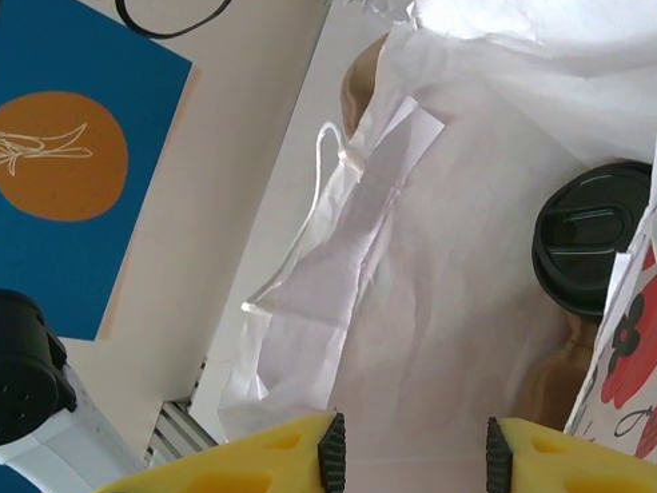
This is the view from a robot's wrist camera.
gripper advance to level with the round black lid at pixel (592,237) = 7.3 in
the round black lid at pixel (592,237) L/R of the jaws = right
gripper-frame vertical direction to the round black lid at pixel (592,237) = down
